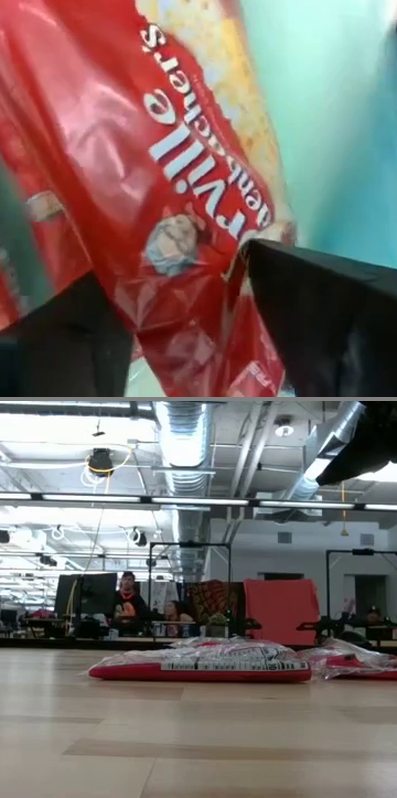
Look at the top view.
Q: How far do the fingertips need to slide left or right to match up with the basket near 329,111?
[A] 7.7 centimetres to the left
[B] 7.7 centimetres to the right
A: B
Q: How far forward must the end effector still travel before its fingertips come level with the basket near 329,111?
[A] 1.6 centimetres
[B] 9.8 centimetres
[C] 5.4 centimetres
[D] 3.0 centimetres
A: B
